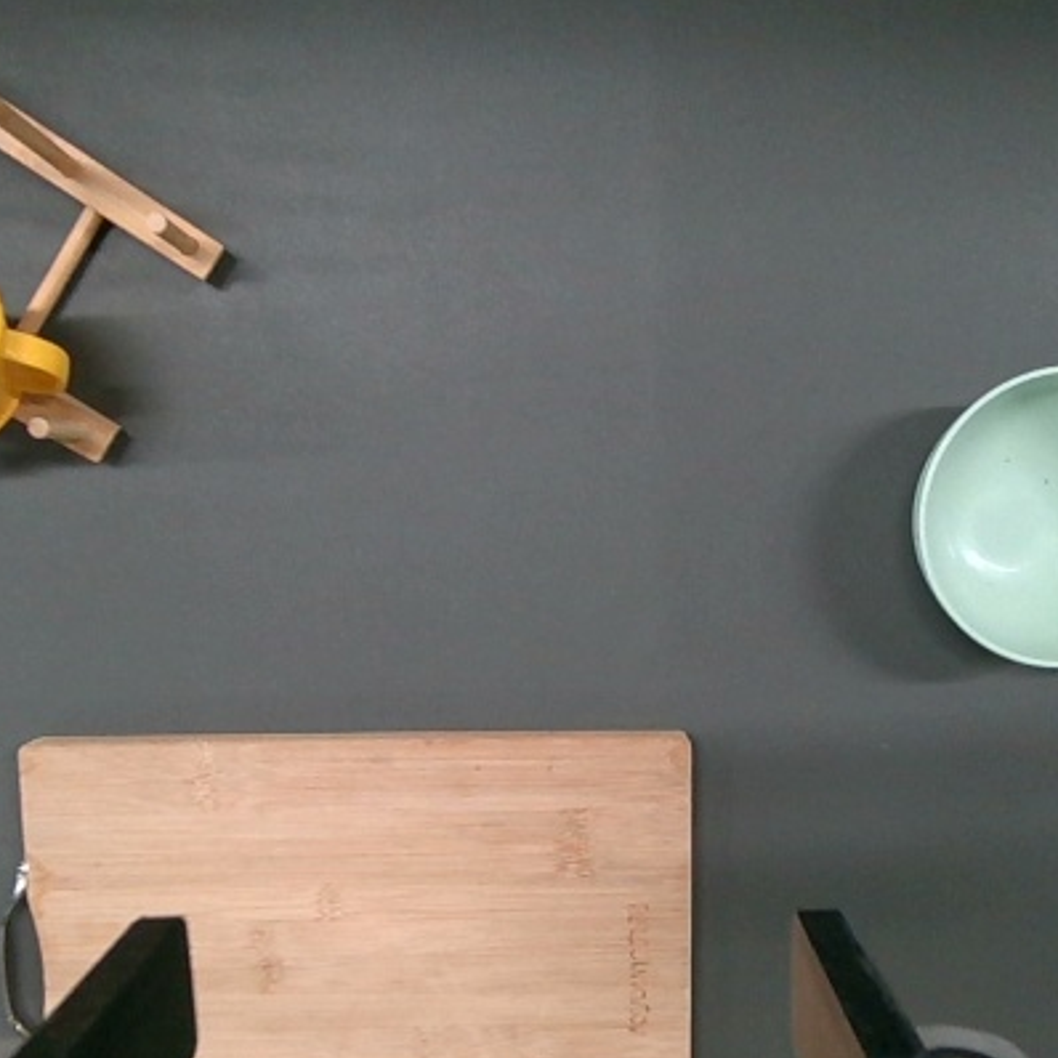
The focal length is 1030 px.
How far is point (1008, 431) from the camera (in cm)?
49.2
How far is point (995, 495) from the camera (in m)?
0.502
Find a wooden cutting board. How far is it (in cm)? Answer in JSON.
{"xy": [437, 923], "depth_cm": 51.3}
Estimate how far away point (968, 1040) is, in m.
0.531
